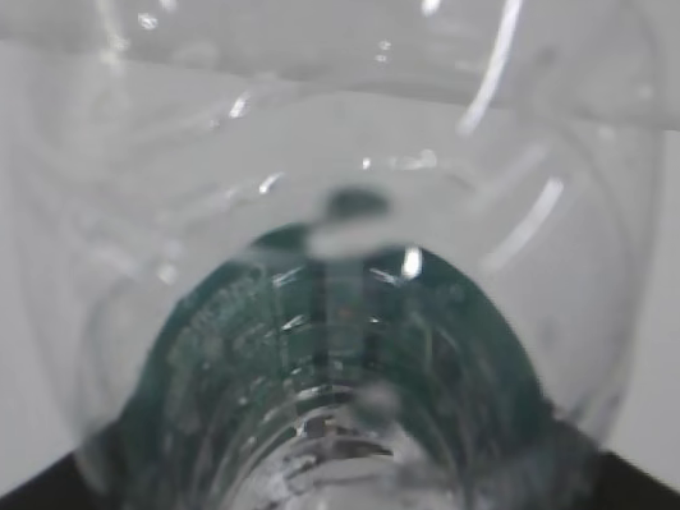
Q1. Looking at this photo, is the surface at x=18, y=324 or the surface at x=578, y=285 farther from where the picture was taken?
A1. The surface at x=578, y=285.

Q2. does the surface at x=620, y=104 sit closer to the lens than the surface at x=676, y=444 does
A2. No.

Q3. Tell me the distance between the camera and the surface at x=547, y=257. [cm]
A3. Roughly 40.8 cm.

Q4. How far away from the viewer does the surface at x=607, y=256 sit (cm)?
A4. Roughly 42.1 cm.

